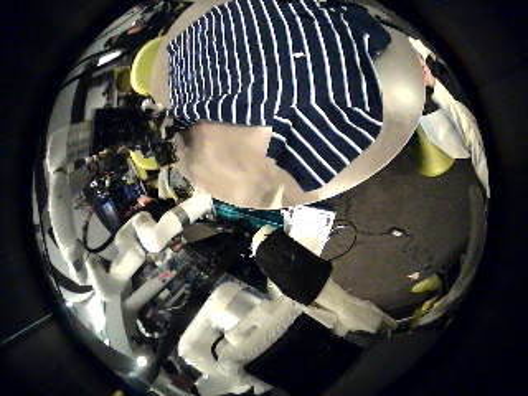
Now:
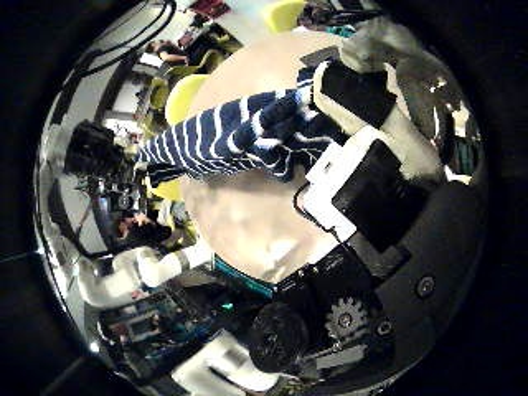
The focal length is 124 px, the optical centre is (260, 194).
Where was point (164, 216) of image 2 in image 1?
[164, 190]
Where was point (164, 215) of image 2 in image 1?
[164, 189]
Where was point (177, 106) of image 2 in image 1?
[141, 72]
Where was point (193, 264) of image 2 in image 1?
[193, 218]
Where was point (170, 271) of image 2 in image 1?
[170, 230]
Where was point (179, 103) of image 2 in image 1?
[142, 69]
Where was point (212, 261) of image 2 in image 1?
[212, 210]
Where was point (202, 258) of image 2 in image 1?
[201, 208]
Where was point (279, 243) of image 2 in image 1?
hidden
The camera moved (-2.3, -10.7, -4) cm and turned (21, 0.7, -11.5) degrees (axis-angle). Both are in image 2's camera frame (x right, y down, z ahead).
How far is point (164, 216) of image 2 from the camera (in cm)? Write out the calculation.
Match in image 1: (164, 190)
Lens distortion: too large to triangulate
Depth by eye ≈ 136.8 cm
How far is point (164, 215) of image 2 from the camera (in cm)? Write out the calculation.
Match in image 1: (164, 189)
Lens distortion: too large to triangulate
Depth by eye ≈ 138.1 cm
